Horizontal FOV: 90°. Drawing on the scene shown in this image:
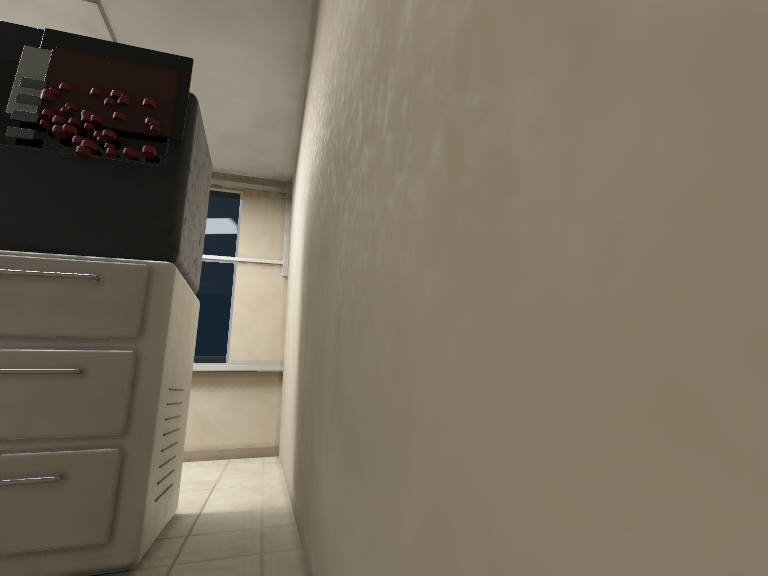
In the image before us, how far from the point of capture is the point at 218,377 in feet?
12.40

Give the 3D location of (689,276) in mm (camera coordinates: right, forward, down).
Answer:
(137, 173, -5)

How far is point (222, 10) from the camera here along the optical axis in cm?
250.1

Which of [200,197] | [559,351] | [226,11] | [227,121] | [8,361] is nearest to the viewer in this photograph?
[559,351]

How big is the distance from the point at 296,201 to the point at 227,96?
100.5 centimetres

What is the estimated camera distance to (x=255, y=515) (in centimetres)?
191.0

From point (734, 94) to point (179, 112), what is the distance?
6.848 ft

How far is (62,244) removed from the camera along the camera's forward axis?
154.2cm

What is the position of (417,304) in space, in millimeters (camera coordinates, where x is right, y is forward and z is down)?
(42, 487, 21)

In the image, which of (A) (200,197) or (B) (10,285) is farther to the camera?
(A) (200,197)

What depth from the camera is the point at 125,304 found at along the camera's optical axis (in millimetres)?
1489

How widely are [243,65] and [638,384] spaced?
11.290 ft

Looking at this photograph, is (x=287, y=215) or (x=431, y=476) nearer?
(x=431, y=476)

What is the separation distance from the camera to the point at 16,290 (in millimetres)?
1400

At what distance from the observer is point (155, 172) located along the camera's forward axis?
1.72 m

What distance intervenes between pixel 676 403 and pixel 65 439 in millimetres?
1773

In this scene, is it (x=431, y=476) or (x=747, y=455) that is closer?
(x=747, y=455)

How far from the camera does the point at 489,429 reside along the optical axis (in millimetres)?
317

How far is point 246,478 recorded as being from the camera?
9.076 feet

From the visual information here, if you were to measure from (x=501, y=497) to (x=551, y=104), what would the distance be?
11.42 inches

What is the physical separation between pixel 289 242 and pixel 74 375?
303.2cm

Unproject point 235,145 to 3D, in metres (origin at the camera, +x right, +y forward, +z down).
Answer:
(-1.480, 3.852, -1.421)

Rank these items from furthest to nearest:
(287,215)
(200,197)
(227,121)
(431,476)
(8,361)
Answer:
(287,215), (227,121), (200,197), (8,361), (431,476)
